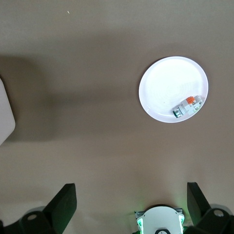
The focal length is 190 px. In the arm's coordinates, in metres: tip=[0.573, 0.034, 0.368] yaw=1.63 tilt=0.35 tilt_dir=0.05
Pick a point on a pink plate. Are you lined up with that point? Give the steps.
Pink plate: at (164, 83)
Spot straight below the gripper: (138, 77)
Offset right in the picture: about 0.068 m
Offset up in the picture: about -0.016 m
Picture right, in the arm's axes = (cos(yaw), sin(yaw)) = (cos(1.63), sin(1.63)) = (-0.059, 0.998)
Picture up, in the arm's axes = (-sin(yaw), cos(yaw)) = (-0.998, -0.059)
Move = offset right * picture right + offset up * picture up = 0.068 * (-0.059, 0.998) + (-0.016) * (-0.998, -0.059) = (0.012, 0.069) m
New position = tip + move = (0.573, 0.034) + (0.012, 0.069) = (0.585, 0.103) m
Distance to move = sqrt(0.012^2 + 0.069^2) = 0.070 m
Lined up (within 0.02 m)? 0.070 >= 0.02, so no
